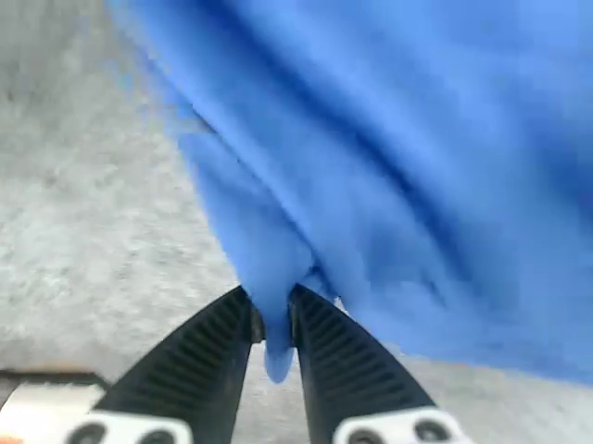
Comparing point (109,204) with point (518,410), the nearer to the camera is point (109,204).
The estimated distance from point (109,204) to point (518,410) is 26 cm.
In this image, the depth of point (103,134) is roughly 18 cm.
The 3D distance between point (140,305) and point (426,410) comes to 18 cm.
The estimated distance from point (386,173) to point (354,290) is 5 cm.
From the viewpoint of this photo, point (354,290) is 18 cm away.
